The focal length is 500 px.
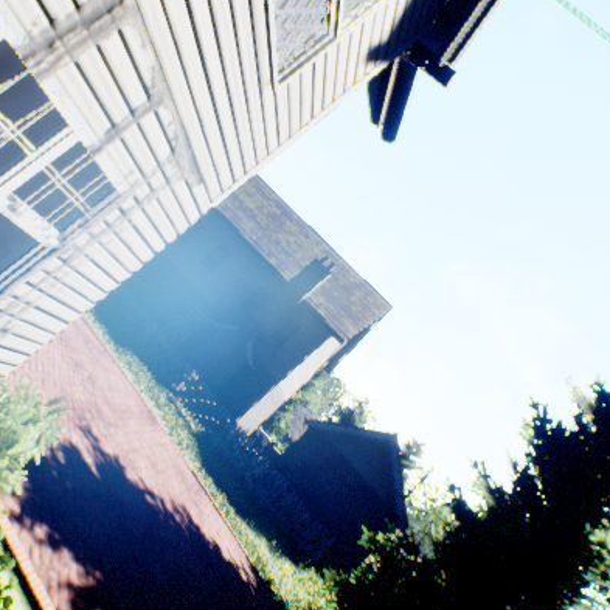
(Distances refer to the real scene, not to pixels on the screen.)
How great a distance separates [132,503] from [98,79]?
7.93 meters

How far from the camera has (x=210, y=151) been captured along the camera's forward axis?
458 centimetres

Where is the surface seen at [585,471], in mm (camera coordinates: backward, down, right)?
(-15708, 4823, 8101)

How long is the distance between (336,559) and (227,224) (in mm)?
15530

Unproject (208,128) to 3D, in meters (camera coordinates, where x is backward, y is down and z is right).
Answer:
(-4.28, -1.58, -0.87)

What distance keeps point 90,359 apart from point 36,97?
303 inches

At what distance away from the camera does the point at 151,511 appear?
950 cm

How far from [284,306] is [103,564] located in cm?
1678

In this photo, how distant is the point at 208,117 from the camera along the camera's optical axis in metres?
4.16

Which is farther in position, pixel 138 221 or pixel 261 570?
pixel 261 570

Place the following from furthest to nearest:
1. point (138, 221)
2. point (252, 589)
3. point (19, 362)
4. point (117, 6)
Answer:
point (252, 589), point (19, 362), point (138, 221), point (117, 6)

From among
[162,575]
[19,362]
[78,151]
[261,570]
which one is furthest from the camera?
[261,570]

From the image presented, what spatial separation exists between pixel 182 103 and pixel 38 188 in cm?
136

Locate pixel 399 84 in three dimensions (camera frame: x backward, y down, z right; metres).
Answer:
(-6.47, -2.87, 1.19)

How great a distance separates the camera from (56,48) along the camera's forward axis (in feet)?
8.68

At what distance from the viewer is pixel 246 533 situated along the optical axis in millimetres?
16121

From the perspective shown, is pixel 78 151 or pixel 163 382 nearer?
pixel 78 151

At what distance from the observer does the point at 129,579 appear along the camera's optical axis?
276 inches

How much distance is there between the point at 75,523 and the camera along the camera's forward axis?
6551mm

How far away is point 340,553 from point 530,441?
353 inches

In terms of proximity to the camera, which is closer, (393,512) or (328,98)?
(328,98)

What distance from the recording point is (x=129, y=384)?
15.0 metres

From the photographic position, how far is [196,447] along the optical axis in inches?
694
